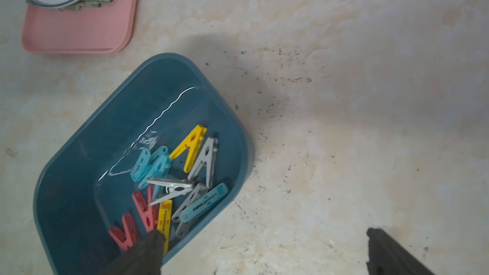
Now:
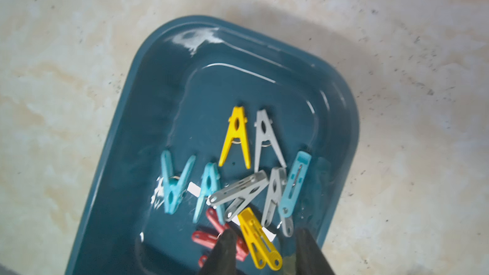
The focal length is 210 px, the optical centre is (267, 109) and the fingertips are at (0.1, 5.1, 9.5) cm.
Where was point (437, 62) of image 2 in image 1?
[302, 57]
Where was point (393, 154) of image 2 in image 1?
[306, 141]
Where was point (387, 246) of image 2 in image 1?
[342, 222]
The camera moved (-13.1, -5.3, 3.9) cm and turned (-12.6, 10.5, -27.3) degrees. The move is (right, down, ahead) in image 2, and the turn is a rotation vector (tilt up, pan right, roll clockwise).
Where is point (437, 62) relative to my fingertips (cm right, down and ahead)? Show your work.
Same point in image 1: (302, 57)
Lens distortion: small
Corrected for the turn = (302, 57) rotated by (12.6, -10.5, 27.3) degrees = (298, 23)
Parallax in x = 298 - 437 = -139 px
Pixels from centre = 298 - 267 = 31 px
Depth = (focal length × move right - pixels from centre × move ahead) / parallax = (210 × (-13.1) - 31 × 3.9) / (-139) = (-2751 - 120.9) / (-139) = -2871.9 / (-139) = 20.7 cm
Right of the camera ≈ 16.9 cm
Down from the camera ≈ -4.4 cm
From the fingertips = (right, down, depth) - fingertips = (16.9, -4.4, 20.7) - (0.1, 5.1, 9.5) = (16.8, -9.5, 11.2) cm
Would closing now pinch that exact spot? no
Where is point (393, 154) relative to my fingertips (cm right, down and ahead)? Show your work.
Same point in image 1: (306, 141)
Lens distortion: small
Corrected for the turn = (306, 141) rotated by (12.6, -10.5, 27.3) degrees = (260, 101)
Parallax in x = 260 - 393 = -133 px
Pixels from centre = 260 - 267 = -7 px
Depth = (focal length × move right - pixels from centre × move ahead) / parallax = (210 × (-13.1) - (-7) × 3.9) / (-133) = (-2751 - (-27.3)) / (-133) = -2723.7 / (-133) = 20.5 cm
Right of the camera ≈ 12.4 cm
Down from the camera ≈ 4.1 cm
From the fingertips = (right, down, depth) - fingertips = (12.4, 4.1, 20.5) - (0.1, 5.1, 9.5) = (12.3, -1.0, 11.0) cm
Would closing now pinch that exact spot? no
